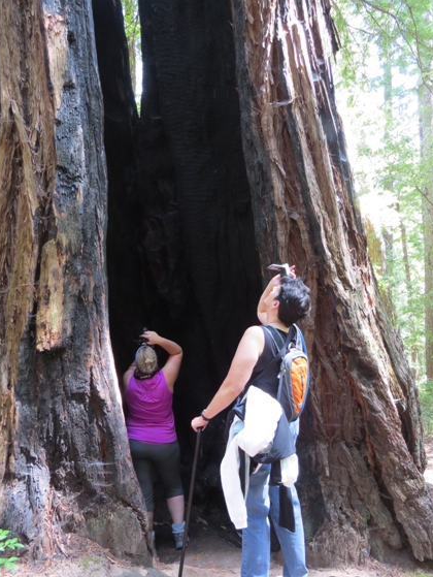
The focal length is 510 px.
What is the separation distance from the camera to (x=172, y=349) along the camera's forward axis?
4177mm

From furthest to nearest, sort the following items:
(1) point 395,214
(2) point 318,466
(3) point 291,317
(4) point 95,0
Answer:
1. (1) point 395,214
2. (4) point 95,0
3. (2) point 318,466
4. (3) point 291,317

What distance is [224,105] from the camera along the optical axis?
494 centimetres

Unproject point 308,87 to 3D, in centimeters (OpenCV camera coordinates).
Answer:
(68, -149, 379)

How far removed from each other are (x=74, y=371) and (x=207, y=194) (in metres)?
2.46

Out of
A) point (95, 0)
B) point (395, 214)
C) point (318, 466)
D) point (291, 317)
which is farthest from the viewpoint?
point (395, 214)

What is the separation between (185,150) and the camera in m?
4.98

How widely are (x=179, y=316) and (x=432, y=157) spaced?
8.75m

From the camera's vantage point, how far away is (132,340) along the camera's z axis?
5.09 meters

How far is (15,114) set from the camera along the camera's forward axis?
326 centimetres

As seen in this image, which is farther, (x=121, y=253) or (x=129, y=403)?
(x=121, y=253)

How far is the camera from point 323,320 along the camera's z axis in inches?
146

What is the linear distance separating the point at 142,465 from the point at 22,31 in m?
3.29

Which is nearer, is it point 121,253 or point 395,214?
point 121,253

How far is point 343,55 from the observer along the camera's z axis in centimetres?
704

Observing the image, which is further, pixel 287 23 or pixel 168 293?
pixel 168 293

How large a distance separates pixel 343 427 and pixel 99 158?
259 centimetres

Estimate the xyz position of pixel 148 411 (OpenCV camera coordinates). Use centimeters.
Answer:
(-54, 99, 404)

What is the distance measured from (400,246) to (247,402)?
19.5 m

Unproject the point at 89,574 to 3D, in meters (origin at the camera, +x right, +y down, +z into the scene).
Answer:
(-0.74, 1.67, 2.92)

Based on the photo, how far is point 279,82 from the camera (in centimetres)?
372

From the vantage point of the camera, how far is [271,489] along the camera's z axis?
301 centimetres

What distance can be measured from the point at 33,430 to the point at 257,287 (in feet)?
7.94
